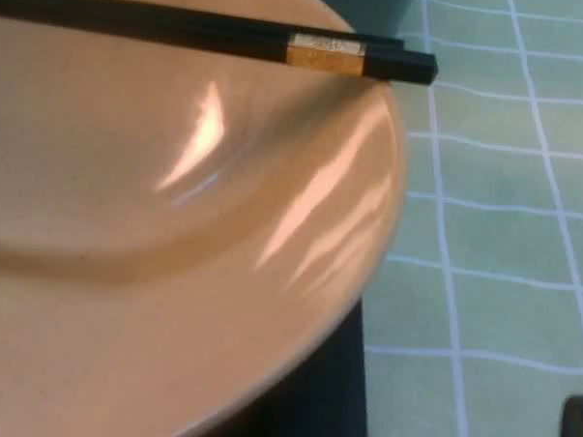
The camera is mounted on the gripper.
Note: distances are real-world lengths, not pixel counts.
| the spot at pixel (312, 54)–the spot at pixel (181, 155) distance | 3 inches |
| greater camera distance (the spot at pixel (108, 18), the spot at pixel (230, 113)) | The spot at pixel (230, 113) |
| the spot at pixel (148, 146) depth estimate | 11 inches |
| viewer distance to the spot at pixel (501, 4) | 18 inches |
| the spot at pixel (312, 54) camera depth | 8 inches |
| estimated depth of the spot at pixel (189, 276) | 10 inches |
